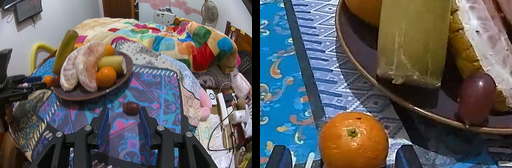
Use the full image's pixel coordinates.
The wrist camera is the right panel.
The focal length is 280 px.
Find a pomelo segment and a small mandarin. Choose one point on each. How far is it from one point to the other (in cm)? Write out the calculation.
Pomelo segment: pixel (489, 34), depth ≈ 13.7 cm
Small mandarin: pixel (354, 146), depth ≈ 12.1 cm
Gap across the image ≈ 9.3 cm
Depth gap = 13.7 - 12.1 = 1.6 cm
Straight-line distance = √(gap across the image² + depth gap²) = √(9.3² + 1.6²) = 9.4 cm
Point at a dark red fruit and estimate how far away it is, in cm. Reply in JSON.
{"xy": [476, 92], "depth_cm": 12.4}
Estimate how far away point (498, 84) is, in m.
0.13
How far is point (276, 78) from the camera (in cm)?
18.2
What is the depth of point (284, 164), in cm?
10.6
